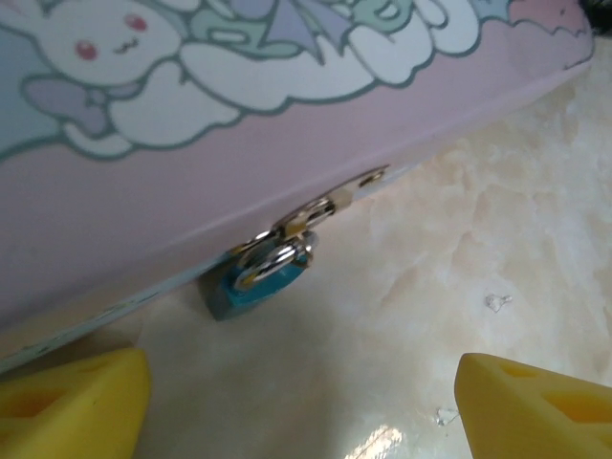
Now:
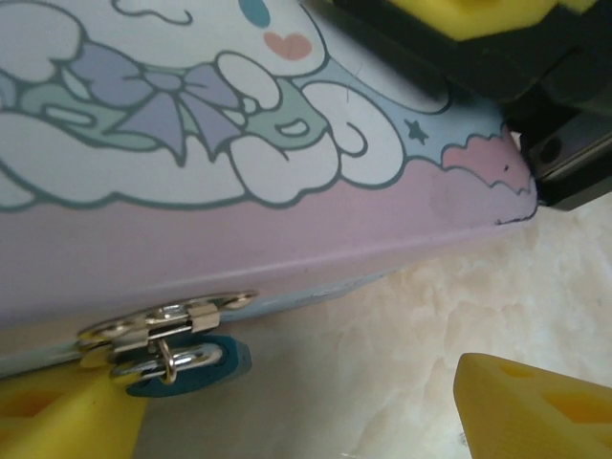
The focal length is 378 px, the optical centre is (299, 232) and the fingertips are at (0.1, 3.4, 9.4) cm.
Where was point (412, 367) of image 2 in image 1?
[441, 236]
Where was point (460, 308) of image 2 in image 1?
[490, 190]
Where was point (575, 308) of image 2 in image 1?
[611, 203]
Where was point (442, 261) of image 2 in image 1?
[473, 146]
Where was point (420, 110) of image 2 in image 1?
out of view
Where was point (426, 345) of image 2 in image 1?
[455, 219]
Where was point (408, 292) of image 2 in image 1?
[439, 171]
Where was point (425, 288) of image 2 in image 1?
[455, 169]
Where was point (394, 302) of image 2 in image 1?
[424, 179]
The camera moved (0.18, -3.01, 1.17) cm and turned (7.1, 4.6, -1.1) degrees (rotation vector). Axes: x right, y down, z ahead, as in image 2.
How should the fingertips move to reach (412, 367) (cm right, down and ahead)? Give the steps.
Match in image 1: (441, 236)
Lens distortion: small
Without the rotation = (441, 236) rotated by (-7.1, -4.6, 1.1) degrees = (408, 285)
Shift in y = 285 - 367 = -82 px
Pixels from centre = 285 - 232 = 53 px
Depth = (focal length · move down - pixels from centre · move ahead) / shift = (378 · (-3.01) - 53 · 1.17) / (-82) = (-1137.78 - 62.01) / (-82) = -1199.79 / (-82) = 14.6 cm
Right of the camera = (x - centre x) · depth / focal length = (412 - 299) · 14.6 / 378 = 4.4 cm
Down from the camera = (y - centre y) · depth / focal length = (367 - 232) · 14.6 / 378 = 5.2 cm
Offset = (right, down, depth) - fingertips = (4.4, 5.2, 14.6) - (0.1, 3.4, 9.4) = (4.3, 1.8, 5.2) cm
Between the fingers? no
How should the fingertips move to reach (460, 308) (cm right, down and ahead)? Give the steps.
Match in image 1: (490, 190)
Lens distortion: small
Without the rotation = (490, 190) rotated by (-7.1, -4.6, 1.1) degrees = (453, 241)
Shift in y = 241 - 308 = -67 px
Pixels from centre = 241 - 232 = 9 px
Depth = (focal length · move down - pixels from centre · move ahead) / shift = (378 · (-3.01) - 9 · 1.17) / (-67) = (-1137.78 - 10.53) / (-67) = -1148.31 / (-67) = 17.1 cm
Right of the camera = (x - centre x) · depth / focal length = (460 - 299) · 17.1 / 378 = 7.3 cm
Down from the camera = (y - centre y) · depth / focal length = (308 - 232) · 17.1 / 378 = 3.4 cm
Offset = (right, down, depth) - fingertips = (7.3, 3.4, 17.1) - (0.1, 3.4, 9.4) = (7.2, 0.0, 7.7) cm
Between the fingers? no
